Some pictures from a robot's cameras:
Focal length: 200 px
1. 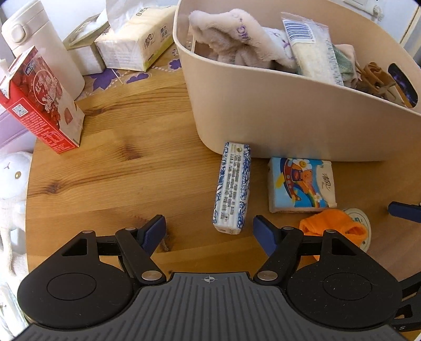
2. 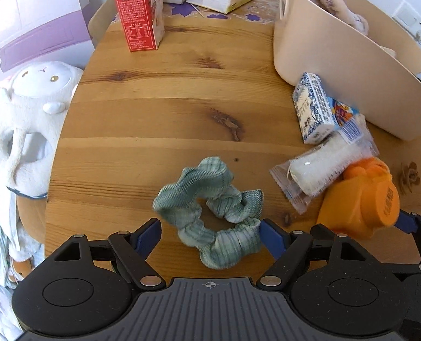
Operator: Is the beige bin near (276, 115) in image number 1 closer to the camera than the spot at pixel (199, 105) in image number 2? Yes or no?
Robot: yes
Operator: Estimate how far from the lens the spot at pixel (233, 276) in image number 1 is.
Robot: roughly 0.06m
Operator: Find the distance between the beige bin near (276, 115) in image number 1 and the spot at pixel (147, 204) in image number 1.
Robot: roughly 0.13m
